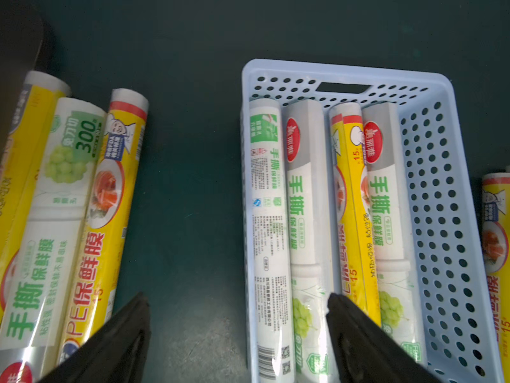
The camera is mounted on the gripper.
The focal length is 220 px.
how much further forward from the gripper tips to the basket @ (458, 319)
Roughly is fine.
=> 4 in
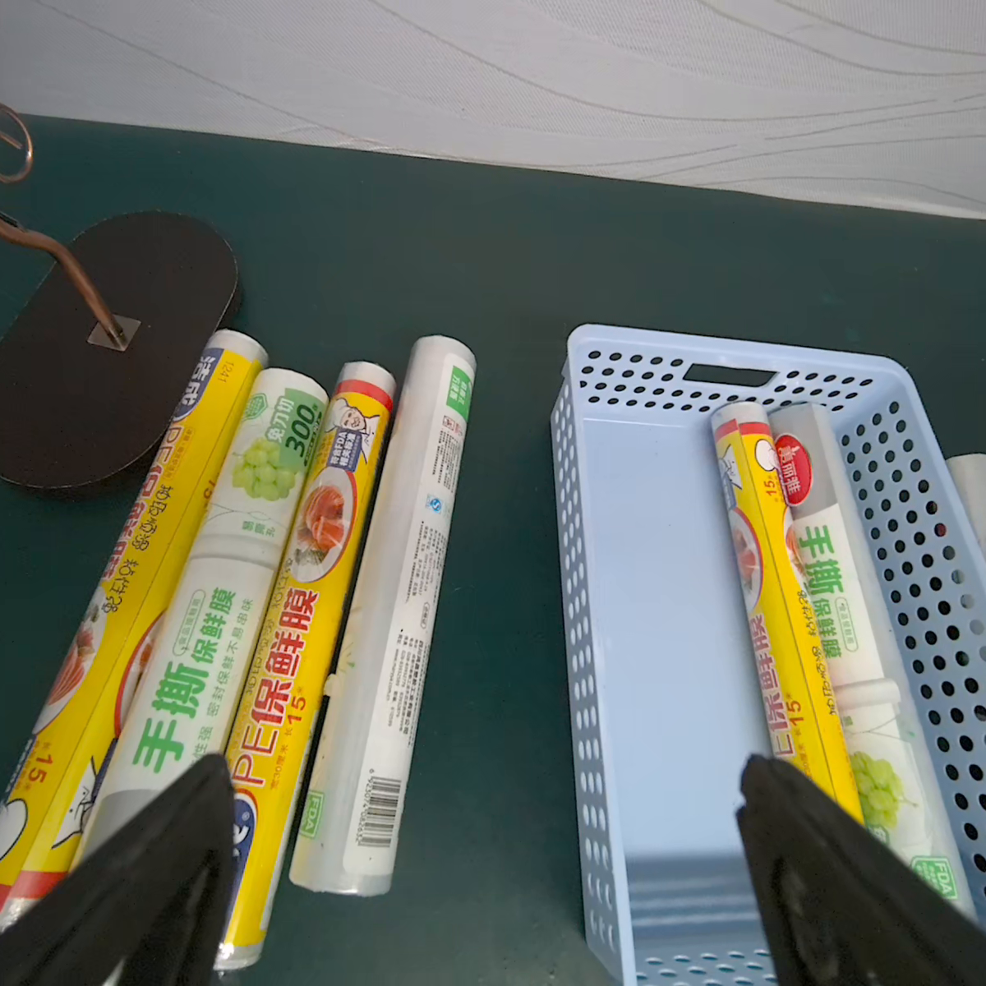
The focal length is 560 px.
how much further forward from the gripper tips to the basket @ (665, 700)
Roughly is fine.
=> 8 in
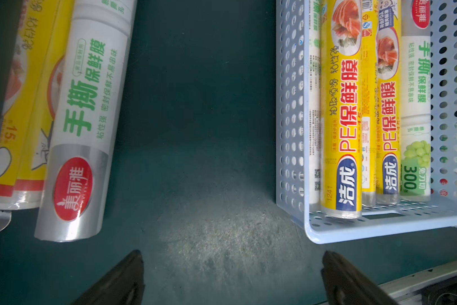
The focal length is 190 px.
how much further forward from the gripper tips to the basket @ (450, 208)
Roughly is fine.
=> 5 in
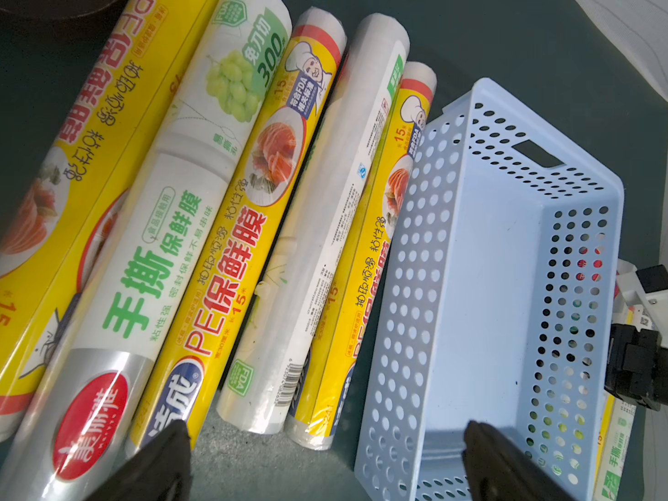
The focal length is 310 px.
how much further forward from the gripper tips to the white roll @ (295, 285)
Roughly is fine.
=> 5 in
